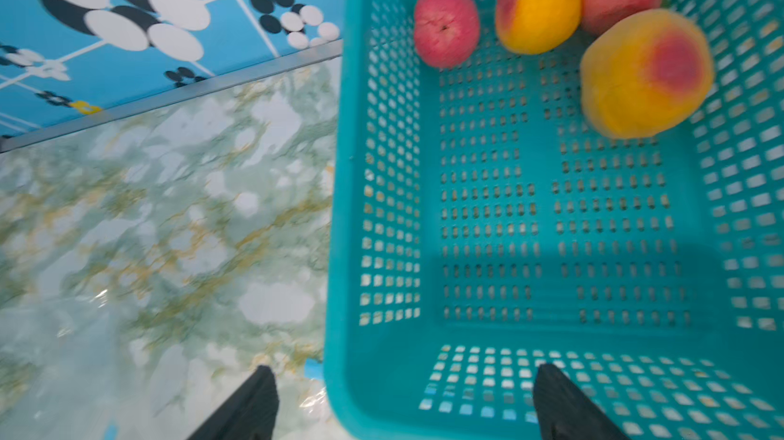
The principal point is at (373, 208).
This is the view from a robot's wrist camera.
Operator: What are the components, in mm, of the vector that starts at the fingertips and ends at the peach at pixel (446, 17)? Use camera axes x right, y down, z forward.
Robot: (40, -191, 163)
